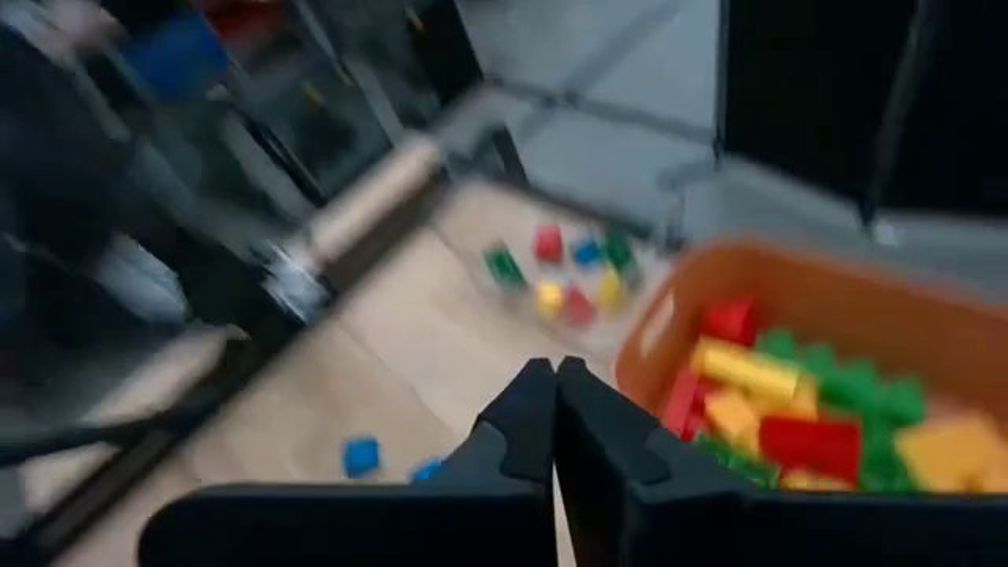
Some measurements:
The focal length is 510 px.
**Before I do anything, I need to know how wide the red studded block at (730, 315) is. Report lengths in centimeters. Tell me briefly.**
Close to 4.7 centimeters.

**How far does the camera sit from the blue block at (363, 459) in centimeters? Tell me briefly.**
The blue block at (363, 459) sits about 51.6 centimeters away.

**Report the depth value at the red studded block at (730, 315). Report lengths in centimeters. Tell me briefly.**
Estimated at 44.5 centimeters.

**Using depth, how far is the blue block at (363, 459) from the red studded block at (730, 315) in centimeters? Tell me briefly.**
Around 38.0 centimeters, point to point.

